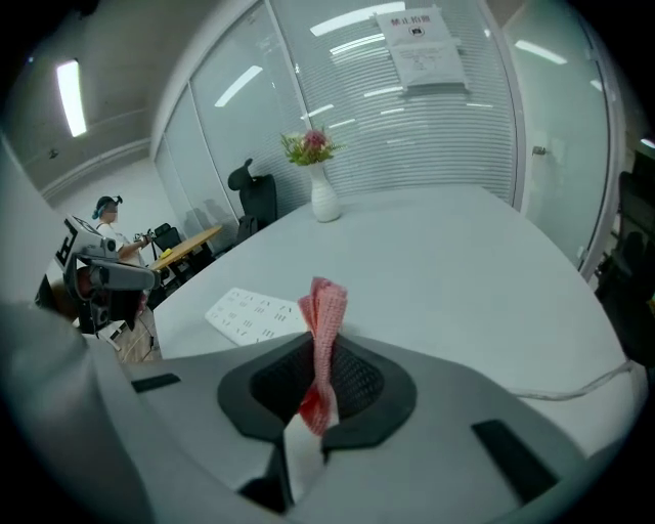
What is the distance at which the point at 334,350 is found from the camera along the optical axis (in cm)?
9.1

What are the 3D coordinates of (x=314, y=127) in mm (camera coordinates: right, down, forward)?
(-54, -771, 751)

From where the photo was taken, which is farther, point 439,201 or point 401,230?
point 439,201

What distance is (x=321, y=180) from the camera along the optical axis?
0.496 m

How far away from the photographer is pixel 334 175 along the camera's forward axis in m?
0.877

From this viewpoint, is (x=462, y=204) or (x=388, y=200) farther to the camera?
(x=388, y=200)

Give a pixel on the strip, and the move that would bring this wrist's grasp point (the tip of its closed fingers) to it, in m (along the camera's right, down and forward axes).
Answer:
(257, 312), offset (-0.090, 0.026, 0.102)

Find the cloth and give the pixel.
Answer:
[324,329]

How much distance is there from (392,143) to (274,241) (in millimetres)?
760

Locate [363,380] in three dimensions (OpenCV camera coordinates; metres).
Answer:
(0.019, 0.059, 0.063)

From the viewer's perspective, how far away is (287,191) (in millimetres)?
1105

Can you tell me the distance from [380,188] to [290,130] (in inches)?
27.18

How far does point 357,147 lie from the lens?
738 millimetres

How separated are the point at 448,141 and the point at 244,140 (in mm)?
1383

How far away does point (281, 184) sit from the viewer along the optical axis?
3.571 feet

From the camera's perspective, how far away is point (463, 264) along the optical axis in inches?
8.13

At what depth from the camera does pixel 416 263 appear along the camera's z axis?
0.246 m

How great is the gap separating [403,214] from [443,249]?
0.219 metres

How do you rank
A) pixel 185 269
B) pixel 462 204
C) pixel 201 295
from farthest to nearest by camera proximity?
pixel 185 269 > pixel 462 204 > pixel 201 295
